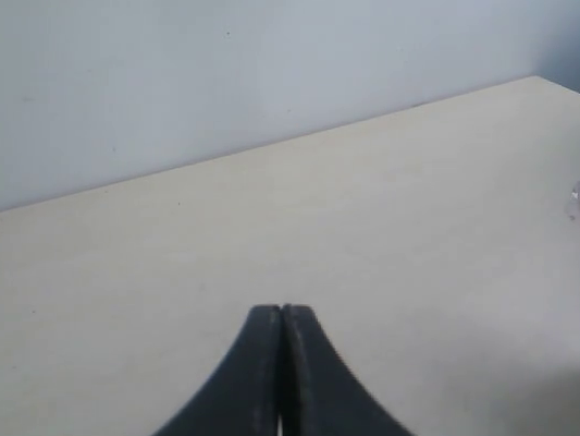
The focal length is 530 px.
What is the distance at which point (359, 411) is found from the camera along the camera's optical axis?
7.7 centimetres

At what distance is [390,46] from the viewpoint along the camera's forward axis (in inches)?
30.40

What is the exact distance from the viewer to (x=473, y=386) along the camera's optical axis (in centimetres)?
44.6

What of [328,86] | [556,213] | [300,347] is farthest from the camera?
[328,86]

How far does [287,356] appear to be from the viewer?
0.314 ft

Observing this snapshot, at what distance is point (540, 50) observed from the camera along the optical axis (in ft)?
3.141

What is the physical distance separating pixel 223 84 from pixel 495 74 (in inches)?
20.46

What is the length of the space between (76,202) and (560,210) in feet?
1.880

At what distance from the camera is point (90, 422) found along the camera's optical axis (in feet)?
1.331

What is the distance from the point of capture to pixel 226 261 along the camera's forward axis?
1.814 ft

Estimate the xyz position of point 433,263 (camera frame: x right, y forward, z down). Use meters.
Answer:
(0.150, 0.565, 0.047)

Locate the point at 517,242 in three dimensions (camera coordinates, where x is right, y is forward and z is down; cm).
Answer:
(25.0, 60.0, 2.7)

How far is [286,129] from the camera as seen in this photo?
0.759 metres

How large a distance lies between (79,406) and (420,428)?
0.259 meters

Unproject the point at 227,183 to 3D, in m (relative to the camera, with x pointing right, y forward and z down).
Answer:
(-0.078, 0.668, -0.043)

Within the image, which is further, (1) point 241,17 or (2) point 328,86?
(2) point 328,86

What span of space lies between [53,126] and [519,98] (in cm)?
72.9

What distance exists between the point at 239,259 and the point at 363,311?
0.452 ft

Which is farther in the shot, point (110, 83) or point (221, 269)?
point (110, 83)

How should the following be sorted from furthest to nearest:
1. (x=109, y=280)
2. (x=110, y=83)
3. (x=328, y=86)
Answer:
1. (x=328, y=86)
2. (x=110, y=83)
3. (x=109, y=280)

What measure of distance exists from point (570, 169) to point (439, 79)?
0.816ft

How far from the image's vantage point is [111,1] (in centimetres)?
54.4

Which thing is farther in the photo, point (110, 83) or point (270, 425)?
point (110, 83)
